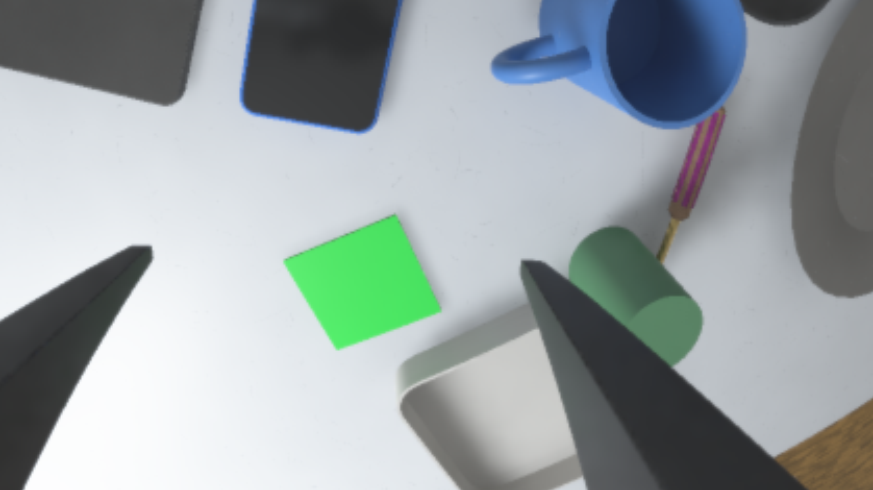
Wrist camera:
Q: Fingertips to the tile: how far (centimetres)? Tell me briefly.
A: The tile is 20cm away.
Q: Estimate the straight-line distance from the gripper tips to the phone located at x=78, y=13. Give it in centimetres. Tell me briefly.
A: 22cm in a straight line.
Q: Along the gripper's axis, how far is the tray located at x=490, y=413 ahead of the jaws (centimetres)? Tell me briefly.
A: 17cm in the pointing direction.
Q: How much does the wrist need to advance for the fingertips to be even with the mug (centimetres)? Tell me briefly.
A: It's 17cm.
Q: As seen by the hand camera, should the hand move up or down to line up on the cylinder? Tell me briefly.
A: Looks like down.
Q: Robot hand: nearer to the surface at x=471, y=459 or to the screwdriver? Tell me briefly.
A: The nearer one: the screwdriver.
